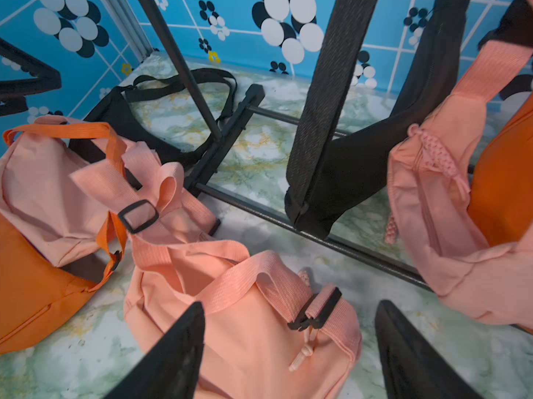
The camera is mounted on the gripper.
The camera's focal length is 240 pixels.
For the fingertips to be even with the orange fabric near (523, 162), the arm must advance 181 mm.
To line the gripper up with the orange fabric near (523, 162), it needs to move 254 mm right.
